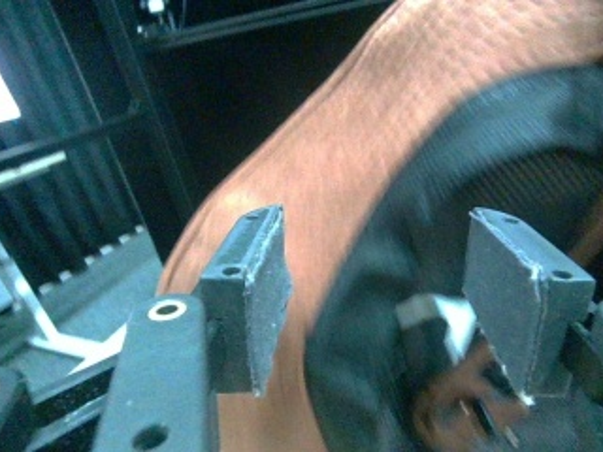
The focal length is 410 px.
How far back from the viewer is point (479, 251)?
0.325ft

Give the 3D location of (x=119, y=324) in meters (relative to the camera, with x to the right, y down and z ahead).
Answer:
(-0.759, 0.417, 1.793)

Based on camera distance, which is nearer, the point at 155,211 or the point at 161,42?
the point at 161,42

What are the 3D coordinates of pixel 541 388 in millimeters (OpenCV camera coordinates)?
(48, 33, 77)

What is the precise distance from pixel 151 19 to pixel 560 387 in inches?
55.35

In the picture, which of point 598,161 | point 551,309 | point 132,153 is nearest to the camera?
point 551,309

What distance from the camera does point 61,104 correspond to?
2145 millimetres

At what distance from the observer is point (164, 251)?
1.584 metres

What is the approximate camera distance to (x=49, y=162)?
124.6 cm

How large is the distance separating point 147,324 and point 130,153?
58.33 inches

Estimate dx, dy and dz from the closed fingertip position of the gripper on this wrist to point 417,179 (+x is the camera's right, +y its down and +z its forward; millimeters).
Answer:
(25, -26, 45)

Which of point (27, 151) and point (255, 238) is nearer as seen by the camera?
point (255, 238)

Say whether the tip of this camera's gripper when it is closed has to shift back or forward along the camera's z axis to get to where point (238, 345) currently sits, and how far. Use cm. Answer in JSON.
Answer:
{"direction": "back", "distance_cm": 3.1}

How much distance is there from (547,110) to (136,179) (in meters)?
1.485

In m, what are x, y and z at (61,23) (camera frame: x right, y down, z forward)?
(-0.661, -0.561, 1.191)

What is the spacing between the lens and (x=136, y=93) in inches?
51.82

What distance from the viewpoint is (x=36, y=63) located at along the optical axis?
204.7cm

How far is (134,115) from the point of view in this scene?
134.6 centimetres

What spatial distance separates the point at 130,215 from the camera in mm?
2552

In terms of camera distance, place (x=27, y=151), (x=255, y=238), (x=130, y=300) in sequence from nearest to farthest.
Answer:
(x=255, y=238)
(x=27, y=151)
(x=130, y=300)

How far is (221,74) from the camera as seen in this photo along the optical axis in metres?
1.261

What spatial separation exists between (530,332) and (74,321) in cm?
213.8

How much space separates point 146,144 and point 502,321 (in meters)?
1.489

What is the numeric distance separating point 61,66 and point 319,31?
5.400ft

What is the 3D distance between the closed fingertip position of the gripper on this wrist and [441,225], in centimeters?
5.0

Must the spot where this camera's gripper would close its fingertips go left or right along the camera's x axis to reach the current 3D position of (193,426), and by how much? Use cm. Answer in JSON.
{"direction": "left", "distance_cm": 3.3}

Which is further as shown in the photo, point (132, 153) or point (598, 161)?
point (132, 153)
